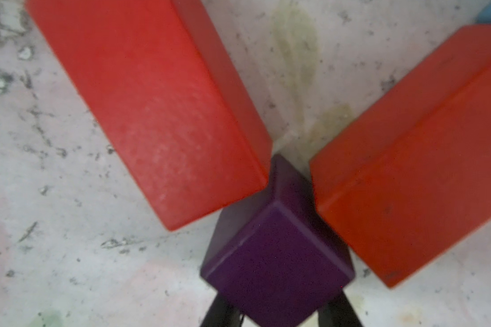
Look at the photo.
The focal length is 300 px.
I need the offset from my fingertips to the purple cube @ (x=276, y=269) along my own left/right, up/down and forward/back axes.

Should be 0 millimetres to the left, 23 millimetres up and 11 millimetres back.

